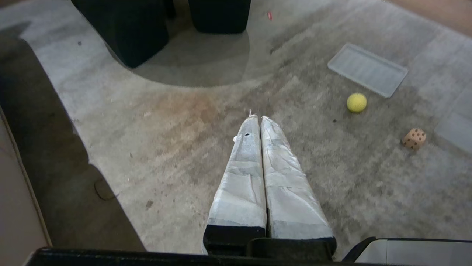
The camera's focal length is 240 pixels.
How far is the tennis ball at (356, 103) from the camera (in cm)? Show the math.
Real size ~ 6.8 cm
Endpoints: (356, 93), (356, 112)
Size in pixels = 112 - 93 = 19 px
Distance = focal length * real size / size in pixels = 240 * 6.8 / 19 = 85.9 cm
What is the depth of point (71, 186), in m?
0.77
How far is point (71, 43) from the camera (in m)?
1.14
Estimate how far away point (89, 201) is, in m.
0.74
